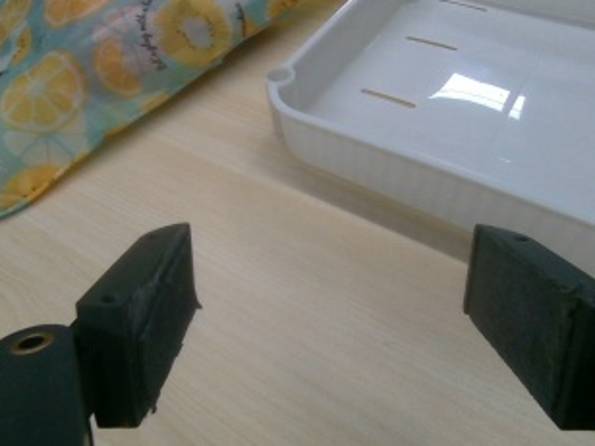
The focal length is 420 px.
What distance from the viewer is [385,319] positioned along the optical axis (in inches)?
7.09

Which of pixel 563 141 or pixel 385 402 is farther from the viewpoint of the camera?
pixel 563 141

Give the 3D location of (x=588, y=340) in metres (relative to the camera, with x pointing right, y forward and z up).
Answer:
(0.046, 0.067, -0.019)

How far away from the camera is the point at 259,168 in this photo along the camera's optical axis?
23.4 cm

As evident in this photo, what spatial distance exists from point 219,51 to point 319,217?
13.2 centimetres

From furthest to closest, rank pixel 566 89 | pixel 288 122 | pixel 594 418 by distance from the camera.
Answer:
pixel 566 89 → pixel 288 122 → pixel 594 418

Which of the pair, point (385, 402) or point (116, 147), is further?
point (116, 147)

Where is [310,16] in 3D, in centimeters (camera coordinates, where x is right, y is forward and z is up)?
(0.9, 31.4, 15.6)

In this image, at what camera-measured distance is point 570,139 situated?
0.228m

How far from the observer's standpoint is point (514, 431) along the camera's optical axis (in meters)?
0.153

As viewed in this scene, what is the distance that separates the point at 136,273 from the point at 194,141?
0.189 meters

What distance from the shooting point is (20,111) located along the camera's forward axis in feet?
0.801

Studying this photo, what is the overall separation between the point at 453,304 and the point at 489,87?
14.7 centimetres

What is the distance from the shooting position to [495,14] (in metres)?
0.296

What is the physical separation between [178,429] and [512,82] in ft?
0.858

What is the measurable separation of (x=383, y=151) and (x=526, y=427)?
11.9cm

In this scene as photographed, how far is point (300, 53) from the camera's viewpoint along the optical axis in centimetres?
22.3

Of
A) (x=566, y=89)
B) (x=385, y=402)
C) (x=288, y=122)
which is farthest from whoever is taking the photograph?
(x=566, y=89)

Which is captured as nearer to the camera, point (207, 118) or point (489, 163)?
point (489, 163)

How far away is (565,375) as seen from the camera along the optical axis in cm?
7.0

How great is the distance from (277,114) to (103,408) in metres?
0.164

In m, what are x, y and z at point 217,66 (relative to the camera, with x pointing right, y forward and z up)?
(-0.056, 0.291, 0.109)

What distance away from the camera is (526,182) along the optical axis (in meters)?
0.216
